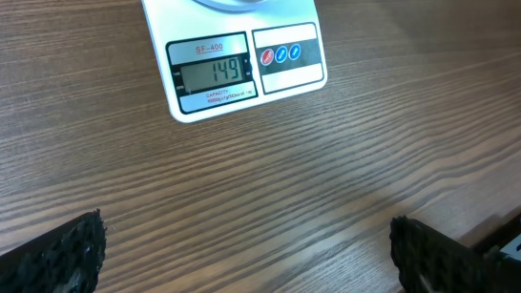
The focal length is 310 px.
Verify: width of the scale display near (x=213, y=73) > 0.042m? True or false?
False

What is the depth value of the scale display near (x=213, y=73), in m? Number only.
0.24

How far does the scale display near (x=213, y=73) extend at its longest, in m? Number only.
0.05

